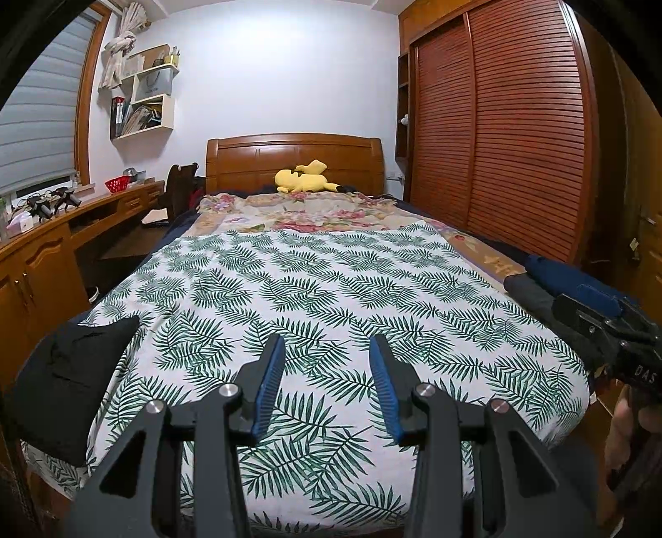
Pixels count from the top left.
The estimated distance from the wardrobe near (497,123) to the headboard near (293,158) is 1.50 metres.
The camera sees the headboard near (293,158) at a depth of 1.89 metres.
The Euclidean distance from the yellow plush toy near (303,178) to the leaf-print sheet near (331,290) measures 1.37 metres.
The camera sees the yellow plush toy near (303,178) at a depth of 1.81 metres.
From the camera, point (300,148) is more distant than the wardrobe near (497,123) by 1.02 metres.
The distance between the lens and point (414,401) is 0.07 metres.
